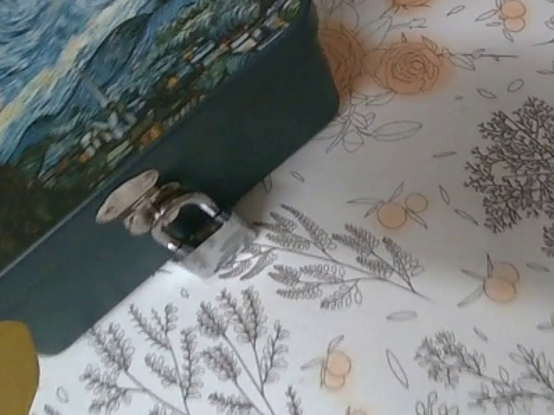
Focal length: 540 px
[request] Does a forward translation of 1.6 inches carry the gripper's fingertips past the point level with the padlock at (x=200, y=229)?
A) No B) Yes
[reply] A)
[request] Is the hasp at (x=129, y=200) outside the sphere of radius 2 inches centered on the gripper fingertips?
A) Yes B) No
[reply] A)
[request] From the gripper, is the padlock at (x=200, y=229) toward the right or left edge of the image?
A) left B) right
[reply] A)
